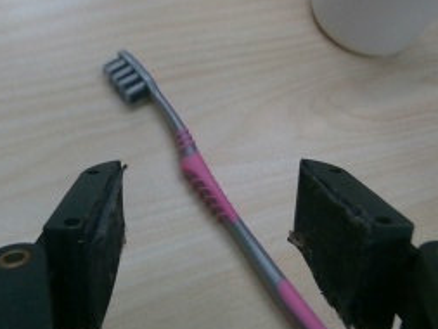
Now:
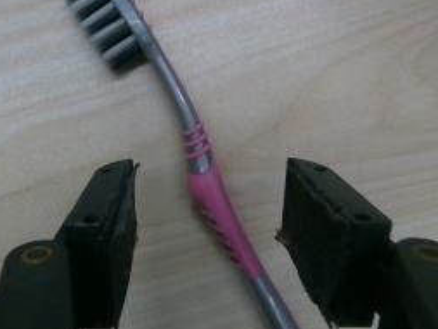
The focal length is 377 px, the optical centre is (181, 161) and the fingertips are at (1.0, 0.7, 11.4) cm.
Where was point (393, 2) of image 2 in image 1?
[291, 74]
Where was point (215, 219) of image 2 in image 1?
[202, 186]
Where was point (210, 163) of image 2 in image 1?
[195, 151]
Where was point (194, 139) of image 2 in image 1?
[183, 137]
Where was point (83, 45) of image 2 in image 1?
[111, 94]
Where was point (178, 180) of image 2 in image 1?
[173, 169]
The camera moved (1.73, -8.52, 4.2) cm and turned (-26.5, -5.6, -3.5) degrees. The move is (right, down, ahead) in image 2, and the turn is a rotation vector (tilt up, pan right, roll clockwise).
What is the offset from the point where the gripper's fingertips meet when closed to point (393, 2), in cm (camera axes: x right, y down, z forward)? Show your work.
Match in image 1: (291, 74)
Lens distortion: small
Corrected for the turn = (291, 74) rotated by (26.5, 5.6, 3.5) degrees = (382, -147)
Shift in y = -147 - 2 = -149 px
Pixels from centre = -147 - 161 = -308 px
Depth = (focal length * move down - pixels from centre * move ahead) / shift = (377 * (-8.52) - (-308) * 4.2) / (-149) = (-3212.04 - (-1293.6)) / (-149) = -1918.44 / (-149) = 12.9 cm
Right of the camera = (x - centre x) * depth / focal length = (393 - 181) * 12.9 / 377 = 7.3 cm
Down from the camera = (y - centre y) * depth / focal length = (2 - 161) * 12.9 / 377 = -5.4 cm
Offset = (right, down, depth) - fingertips = (7.3, -5.4, 12.9) - (1.0, 0.7, 11.4) = (6.3, -6.1, 1.5) cm
Between the fingers? no
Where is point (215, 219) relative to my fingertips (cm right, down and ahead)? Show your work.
Match in image 1: (202, 186)
Lens distortion: small
Corrected for the turn = (202, 186) rotated by (26.5, 5.6, 3.5) degrees = (247, 5)
Shift in y = 5 - 219 = -214 px
Pixels from centre = 5 - 161 = -156 px
Depth = (focal length * move down - pixels from centre * move ahead) / shift = (377 * (-8.52) - (-156) * 4.2) / (-214) = (-3212.04 - (-655.2)) / (-214) = -2556.84 / (-214) = 11.9 cm
Right of the camera = (x - centre x) * depth / focal length = (215 - 181) * 11.9 / 377 = 1.1 cm
Down from the camera = (y - centre y) * depth / focal length = (219 - 161) * 11.9 / 377 = 1.8 cm
Offset = (right, down, depth) - fingertips = (1.1, 1.8, 11.9) - (1.0, 0.7, 11.4) = (0.1, 1.1, 0.5) cm
Between the fingers? maybe
